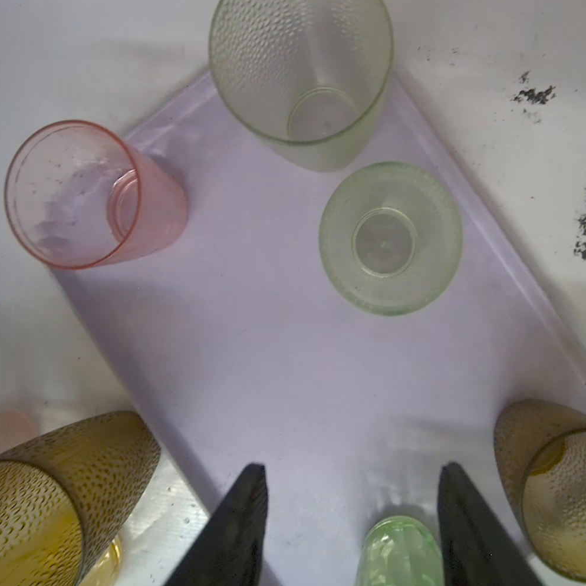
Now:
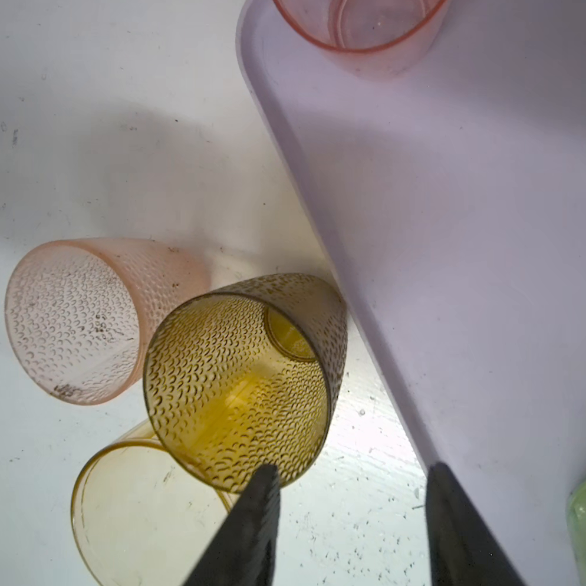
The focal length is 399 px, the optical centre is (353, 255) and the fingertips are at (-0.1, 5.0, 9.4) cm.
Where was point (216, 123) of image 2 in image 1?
[31, 299]
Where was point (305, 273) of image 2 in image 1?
[116, 410]
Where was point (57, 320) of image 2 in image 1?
out of view
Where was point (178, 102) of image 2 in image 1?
out of view
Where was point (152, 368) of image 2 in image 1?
out of view
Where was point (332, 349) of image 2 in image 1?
[96, 482]
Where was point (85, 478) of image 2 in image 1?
out of view
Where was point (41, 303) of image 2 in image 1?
out of view
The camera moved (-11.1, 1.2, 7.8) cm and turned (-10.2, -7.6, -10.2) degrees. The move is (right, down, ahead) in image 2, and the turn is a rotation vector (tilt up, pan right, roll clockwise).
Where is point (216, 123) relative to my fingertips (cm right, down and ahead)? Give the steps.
Match in image 1: (31, 299)
Lens distortion: small
Corrected for the turn = (31, 299) rotated by (10.2, 7.6, 10.2) degrees = (112, 179)
Parallax in x = 112 − 216 = -104 px
Pixels from centre = 112 − 353 = -241 px
Depth = (focal length × move right − pixels from centre × move ahead) ÷ parallax = (399 × (-11.1) − (-241) × 7.8) ÷ (-104) = (-4428.9 − (-1879.8)) ÷ (-104) = -2549.1 ÷ (-104) = 24.5 cm
Right of the camera ≈ -8.4 cm
Down from the camera ≈ -7.6 cm
From the fingertips = (right, down, depth) − fingertips = (-8.4, -7.6, 24.5) − (-0.1, 5.0, 9.4) = (-8.3, -12.6, 15.1) cm
Between the fingers? no
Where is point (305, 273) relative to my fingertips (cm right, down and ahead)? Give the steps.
Match in image 1: (116, 410)
Lens distortion: small
Corrected for the turn = (116, 410) rotated by (10.2, 7.6, 10.2) degrees = (176, 291)
Parallax in x = 176 − 305 = -129 px
Pixels from centre = 176 − 353 = -177 px
Depth = (focal length × move right − pixels from centre × move ahead) ÷ parallax = (399 × (-11.1) − (-177) × 7.8) ÷ (-129) = (-4428.9 − (-1380.6)) ÷ (-129) = -3048.3 ÷ (-129) = 23.6 cm
Right of the camera = (x − centre x) × depth ÷ focal length = (305 − 353) × 23.6 ÷ 399 = -2.8 cm
Down from the camera = (y − centre y) × depth ÷ focal length = (273 − 255) × 23.6 ÷ 399 = 1.1 cm
From the fingertips = (right, down, depth) − fingertips = (-2.8, 1.1, 23.6) − (-0.1, 5.0, 9.4) = (-2.7, -3.9, 14.2) cm
Between the fingers? no
